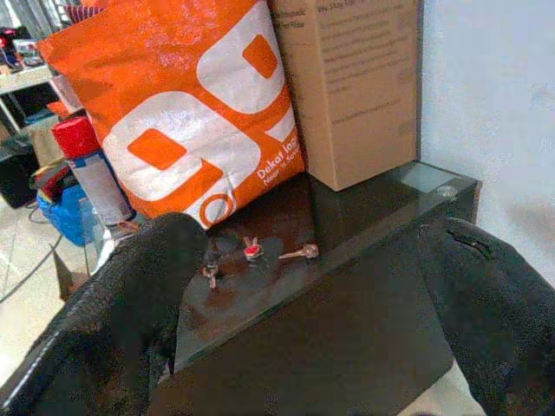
[request] What's the z-distance of the keys located at <248, 251> from the camera (millimeters)?
[reply] It's about 495 mm away.
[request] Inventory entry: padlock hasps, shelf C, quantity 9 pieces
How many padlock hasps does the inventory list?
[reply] The inventory lists 9 pieces.
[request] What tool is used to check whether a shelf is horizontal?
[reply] A spirit level.
[request] Quick one: depth of point <310, 37> (millimeters)?
[reply] Somewhere near 471 mm.
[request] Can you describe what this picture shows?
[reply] A few keys lie on a dark, shiny cabinet top in front of an orange and white bag and a cardboard box, with two black gripper fingers in the foreground.
[request] what is distance between point <123, 55> and the keys located at <248, 251>
In millimeters, please.
[reply] It's about 296 mm.
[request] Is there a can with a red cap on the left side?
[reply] Yes, there is.
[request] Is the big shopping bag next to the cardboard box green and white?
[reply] No, it's orange and white.
